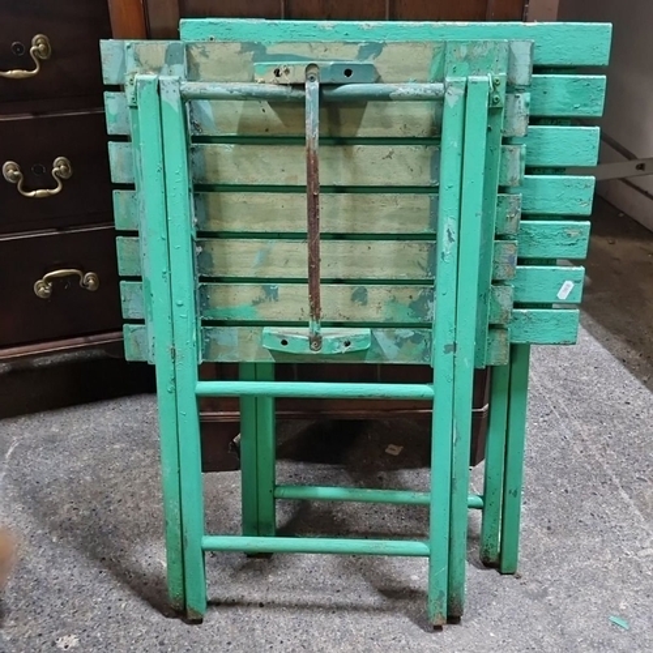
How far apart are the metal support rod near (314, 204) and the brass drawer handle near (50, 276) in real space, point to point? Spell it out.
Eighty centimetres
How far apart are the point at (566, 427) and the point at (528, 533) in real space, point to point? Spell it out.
Thirty-six centimetres
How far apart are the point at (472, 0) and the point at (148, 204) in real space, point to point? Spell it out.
Fifty-six centimetres
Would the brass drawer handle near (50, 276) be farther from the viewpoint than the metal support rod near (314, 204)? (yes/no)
Yes
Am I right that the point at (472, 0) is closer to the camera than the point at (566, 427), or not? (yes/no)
Yes
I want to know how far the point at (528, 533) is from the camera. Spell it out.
Two hundred five centimetres
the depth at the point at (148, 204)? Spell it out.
One hundred sixty-seven centimetres
